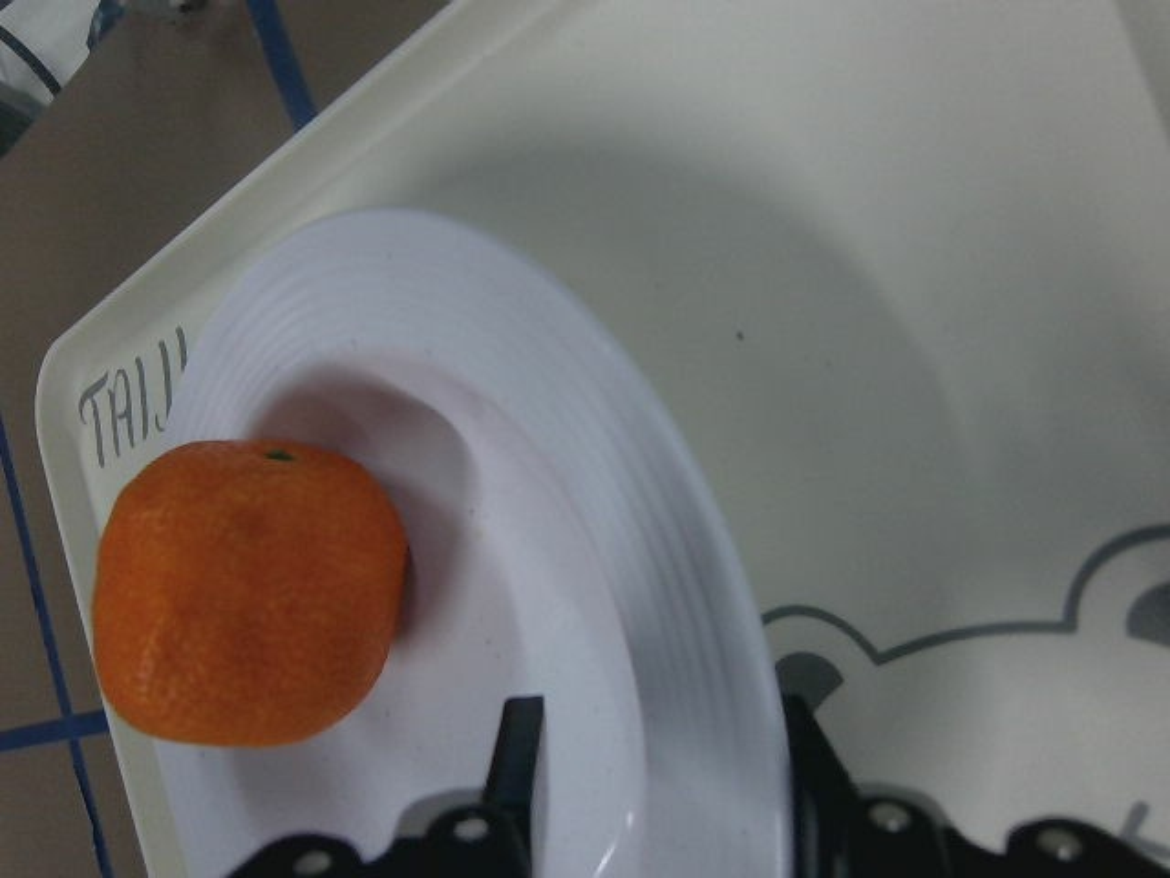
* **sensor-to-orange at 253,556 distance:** 18 cm.
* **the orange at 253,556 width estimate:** 7 cm.
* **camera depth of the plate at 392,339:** 17 cm.
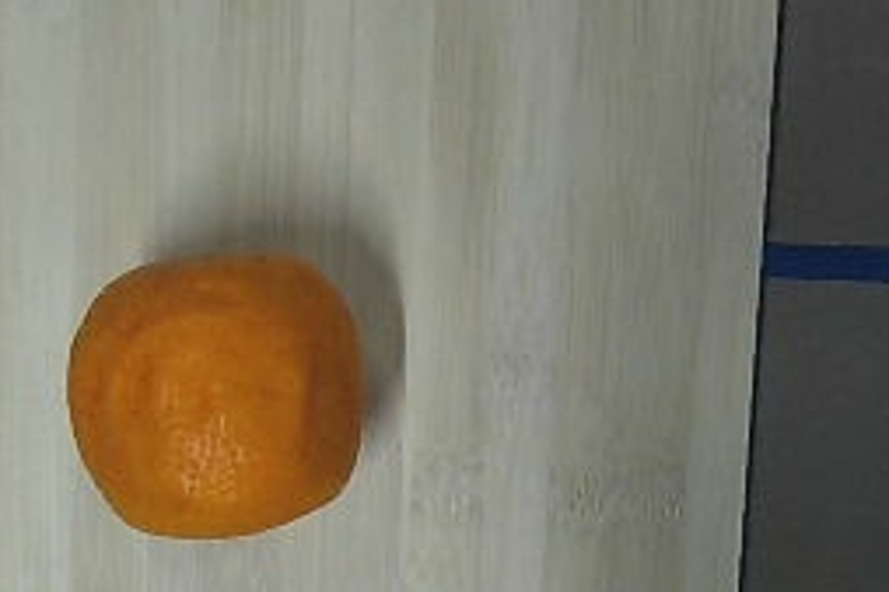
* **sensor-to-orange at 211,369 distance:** 38 cm.
